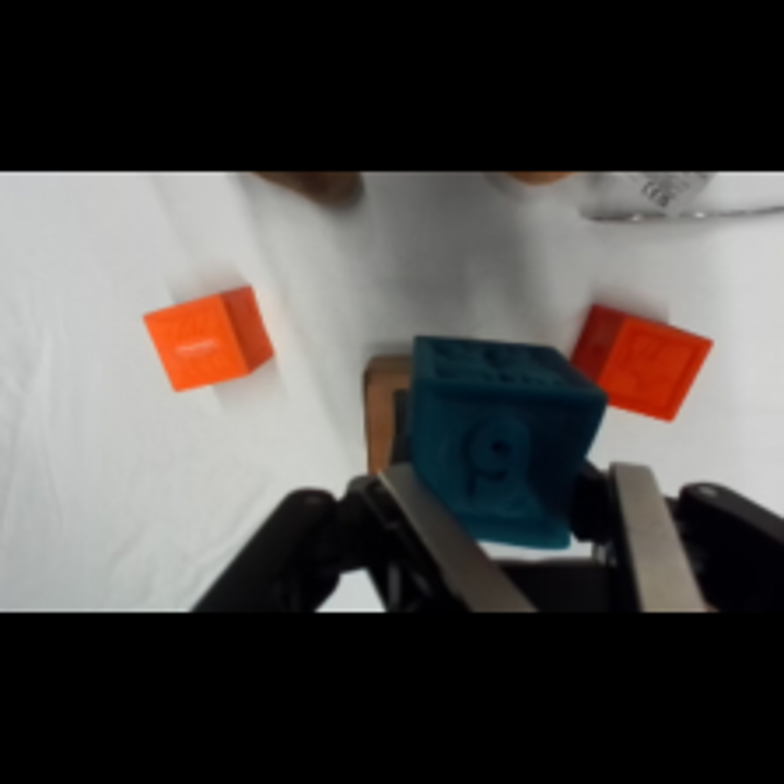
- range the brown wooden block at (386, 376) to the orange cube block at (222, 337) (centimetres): 10.8
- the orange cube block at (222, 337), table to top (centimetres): 5.1
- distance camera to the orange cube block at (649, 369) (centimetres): 26.2
